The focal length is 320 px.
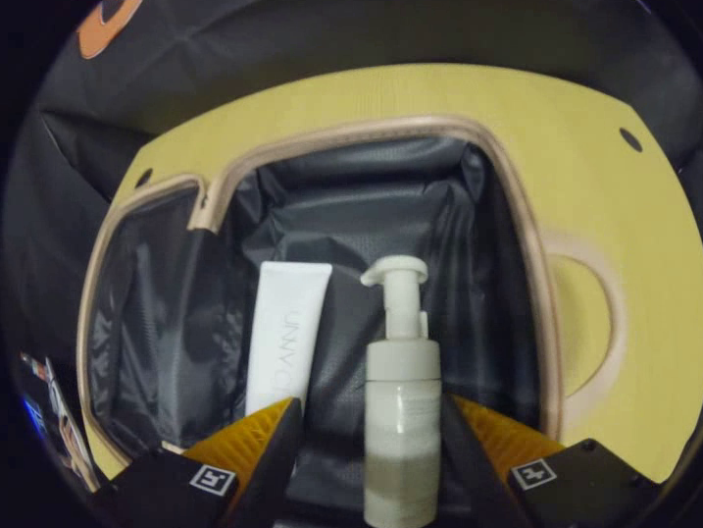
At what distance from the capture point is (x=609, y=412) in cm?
15.1

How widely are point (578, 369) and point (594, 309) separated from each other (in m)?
0.058

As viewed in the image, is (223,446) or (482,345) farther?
(482,345)

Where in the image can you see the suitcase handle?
[603,330]

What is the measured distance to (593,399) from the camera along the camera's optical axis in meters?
0.161

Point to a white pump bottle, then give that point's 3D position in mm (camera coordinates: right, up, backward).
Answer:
(403, 428), at (20, -78, -110)

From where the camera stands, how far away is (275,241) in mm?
272

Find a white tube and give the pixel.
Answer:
(285, 340)

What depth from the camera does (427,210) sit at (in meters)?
0.251

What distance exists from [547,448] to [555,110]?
41.2 cm

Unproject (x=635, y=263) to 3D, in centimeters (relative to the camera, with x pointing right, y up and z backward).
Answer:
(26.2, 0.1, -19.3)

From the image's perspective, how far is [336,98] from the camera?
0.361 metres

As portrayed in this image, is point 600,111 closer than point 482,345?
No

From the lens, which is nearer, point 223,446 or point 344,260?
point 223,446

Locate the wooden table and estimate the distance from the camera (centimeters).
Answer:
(624, 230), 20.7 centimeters

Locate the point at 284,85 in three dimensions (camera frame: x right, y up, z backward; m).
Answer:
(-0.115, 0.329, -0.416)

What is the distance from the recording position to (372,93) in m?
0.350

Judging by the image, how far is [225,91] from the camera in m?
0.475

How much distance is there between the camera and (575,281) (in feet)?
0.668

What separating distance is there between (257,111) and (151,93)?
0.340 m

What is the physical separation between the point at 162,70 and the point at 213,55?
0.136m
